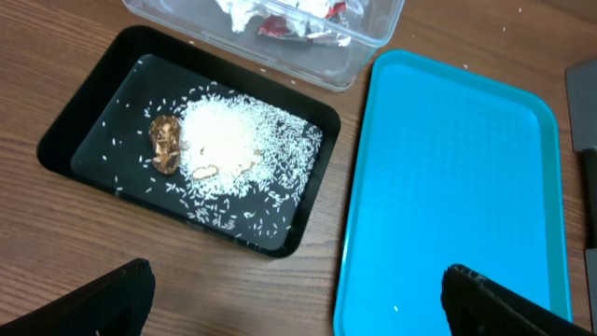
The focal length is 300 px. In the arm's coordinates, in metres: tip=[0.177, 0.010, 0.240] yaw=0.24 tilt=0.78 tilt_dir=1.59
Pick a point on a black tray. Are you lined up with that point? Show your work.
Black tray: at (150, 66)
Spot straight below the gripper: (248, 266)
Error right in the image ≈ -0.132 m
Error up in the image ≈ 0.231 m
Image right, in the arm's axes = (cos(yaw), sin(yaw)) = (cos(0.24), sin(0.24)) = (0.971, 0.238)
Image up, in the arm's axes = (-sin(yaw), cos(yaw)) = (-0.238, 0.971)
Move = error right * image right + error up * image up = -0.132 * (0.971, 0.238) + 0.231 * (-0.238, 0.971) = (-0.183, 0.193) m
New position = tip + move = (0.177, 0.010) + (-0.183, 0.193) = (-0.006, 0.203) m
Distance to move = sqrt((-0.183)^2 + 0.193^2) = 0.266 m
Lined up (within 0.02 m)? 0.266 >= 0.02, so no
